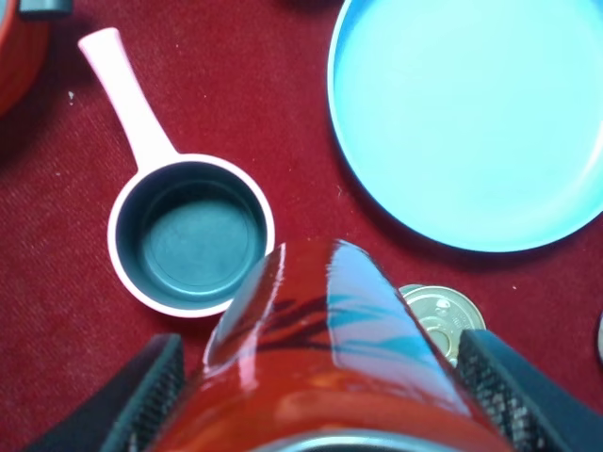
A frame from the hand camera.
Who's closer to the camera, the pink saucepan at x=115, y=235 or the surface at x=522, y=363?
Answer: the surface at x=522, y=363
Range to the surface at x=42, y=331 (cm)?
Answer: 34.5 centimeters
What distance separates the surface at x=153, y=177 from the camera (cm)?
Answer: 31.1 centimeters
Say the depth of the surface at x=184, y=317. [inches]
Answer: 14.0 inches
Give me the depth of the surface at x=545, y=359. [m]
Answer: 0.388 meters
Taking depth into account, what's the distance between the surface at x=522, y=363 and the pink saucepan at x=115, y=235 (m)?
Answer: 0.238 meters
